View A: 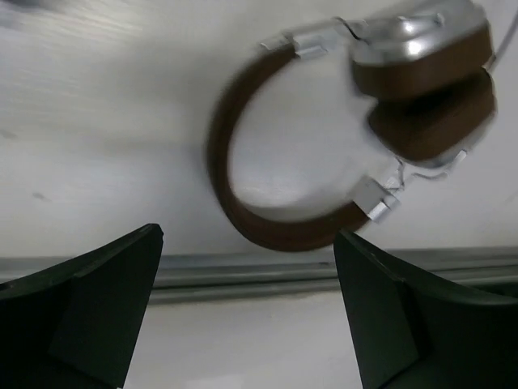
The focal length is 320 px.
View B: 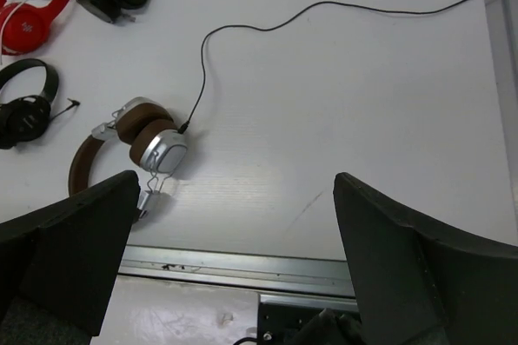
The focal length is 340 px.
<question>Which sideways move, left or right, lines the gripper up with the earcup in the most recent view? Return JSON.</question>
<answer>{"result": "left"}</answer>
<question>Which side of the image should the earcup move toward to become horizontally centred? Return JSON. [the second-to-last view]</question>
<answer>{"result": "left"}</answer>
